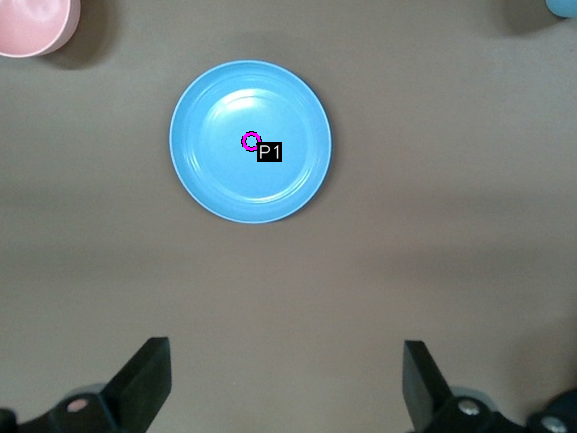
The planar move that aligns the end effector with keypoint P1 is 6.9 centimetres to the left and 10.0 centimetres up.
